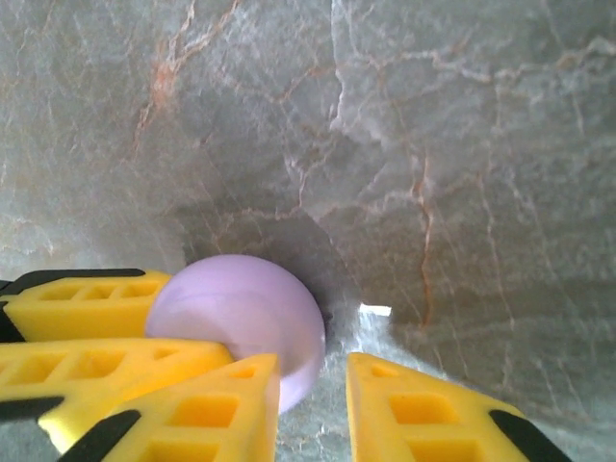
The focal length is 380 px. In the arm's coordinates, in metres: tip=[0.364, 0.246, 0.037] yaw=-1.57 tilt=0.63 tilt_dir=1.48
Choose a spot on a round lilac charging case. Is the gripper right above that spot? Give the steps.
Round lilac charging case: pixel (241, 302)
Spot straight below the gripper: (315, 367)
Gap right in the picture: about -0.018 m
Gap up in the picture: about 0.016 m
Picture right, in the arm's axes = (cos(yaw), sin(yaw)) = (cos(-1.57), sin(-1.57)) = (0.001, -1.000)
Picture up, in the arm's axes = (-sin(yaw), cos(yaw)) = (1.000, 0.001)
Move = gap right * picture right + gap up * picture up = -0.018 * (0.001, -1.000) + 0.016 * (1.000, 0.001) = (0.016, 0.018) m
Goal = tip + move = (0.364, 0.246) + (0.016, 0.018) = (0.380, 0.264) m
Length of the move = sqrt(0.016^2 + 0.018^2) = 0.024 m
Lined up (within 0.02 m)? 0.024 >= 0.02, so no
